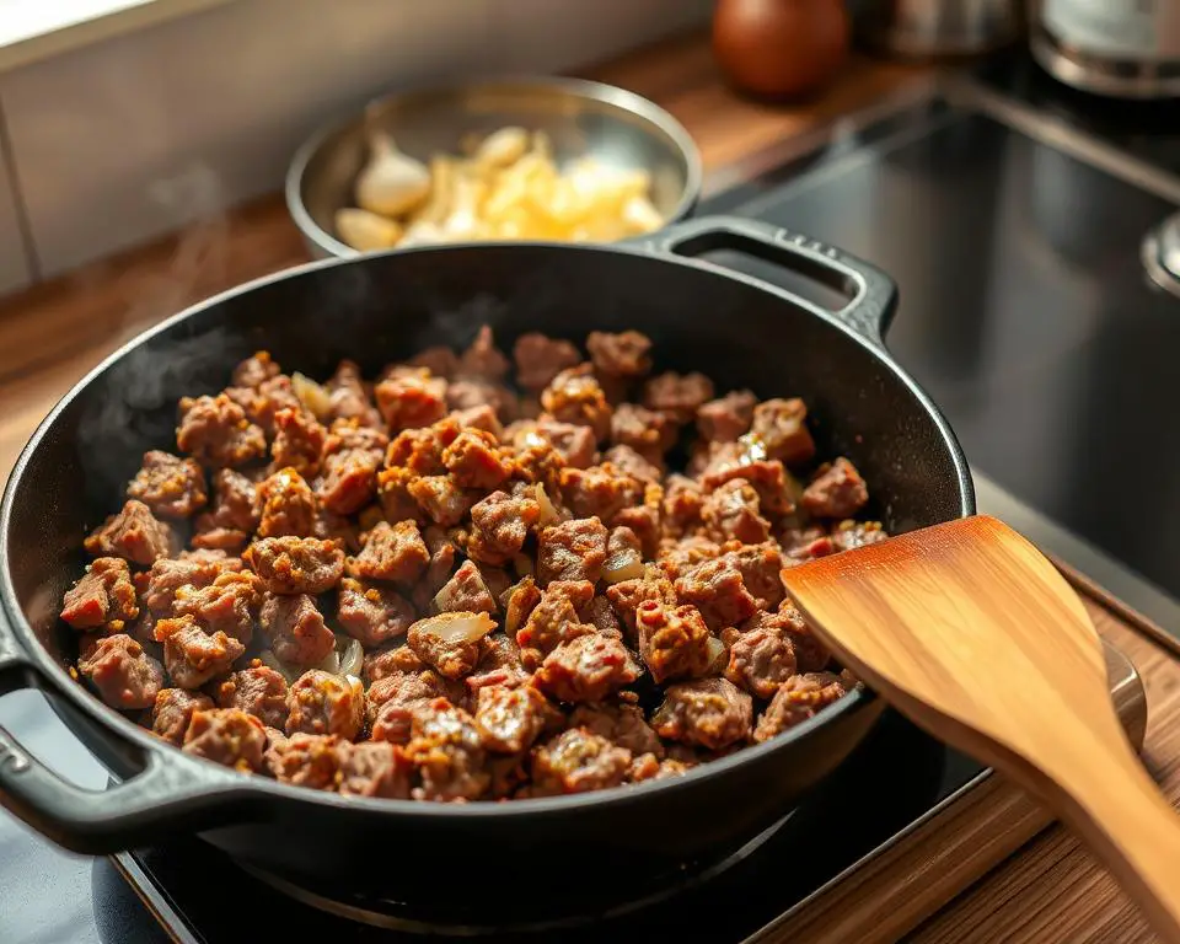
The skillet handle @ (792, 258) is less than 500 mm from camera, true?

no

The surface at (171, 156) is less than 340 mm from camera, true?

no

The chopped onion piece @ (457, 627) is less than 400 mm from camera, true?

no

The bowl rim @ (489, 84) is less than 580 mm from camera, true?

no

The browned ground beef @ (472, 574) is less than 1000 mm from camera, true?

yes

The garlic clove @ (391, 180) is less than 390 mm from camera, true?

no

